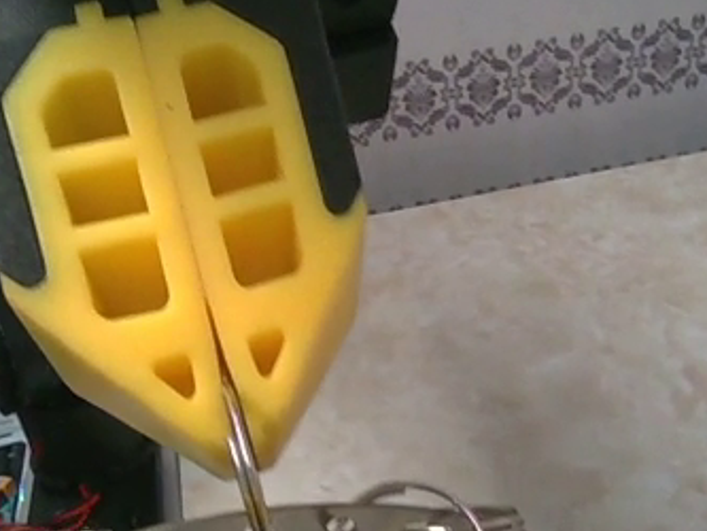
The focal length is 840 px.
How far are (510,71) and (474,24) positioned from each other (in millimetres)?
57

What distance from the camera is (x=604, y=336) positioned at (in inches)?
21.19

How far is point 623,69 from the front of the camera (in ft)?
2.593

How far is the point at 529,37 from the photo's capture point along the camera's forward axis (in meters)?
0.755

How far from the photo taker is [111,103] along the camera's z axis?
0.118 metres

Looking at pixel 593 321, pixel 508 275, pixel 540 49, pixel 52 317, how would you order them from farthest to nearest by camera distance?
pixel 540 49
pixel 508 275
pixel 593 321
pixel 52 317

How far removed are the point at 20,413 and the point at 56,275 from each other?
33.1 cm

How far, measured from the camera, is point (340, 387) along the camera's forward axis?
1.702 ft

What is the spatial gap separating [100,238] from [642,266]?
21.67 inches

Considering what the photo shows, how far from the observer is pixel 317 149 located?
11.8 cm

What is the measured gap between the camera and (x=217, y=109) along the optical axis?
4.89 inches

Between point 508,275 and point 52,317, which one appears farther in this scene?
point 508,275

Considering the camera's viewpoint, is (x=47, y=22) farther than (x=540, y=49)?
No

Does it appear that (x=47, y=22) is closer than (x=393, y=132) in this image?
Yes

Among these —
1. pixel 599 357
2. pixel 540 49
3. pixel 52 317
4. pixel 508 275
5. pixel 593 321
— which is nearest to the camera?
pixel 52 317

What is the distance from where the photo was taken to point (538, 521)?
1.342ft

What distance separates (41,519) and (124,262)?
1.234ft

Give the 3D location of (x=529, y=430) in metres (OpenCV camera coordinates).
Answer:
(0.099, 0.093, 0.468)

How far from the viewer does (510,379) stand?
0.508 metres

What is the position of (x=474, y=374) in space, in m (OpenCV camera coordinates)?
(0.075, 0.068, 0.516)

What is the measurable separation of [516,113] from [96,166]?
71.0 cm

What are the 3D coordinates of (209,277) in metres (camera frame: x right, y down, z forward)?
(-0.020, 0.002, 0.113)

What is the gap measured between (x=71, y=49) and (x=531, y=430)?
15.72 inches
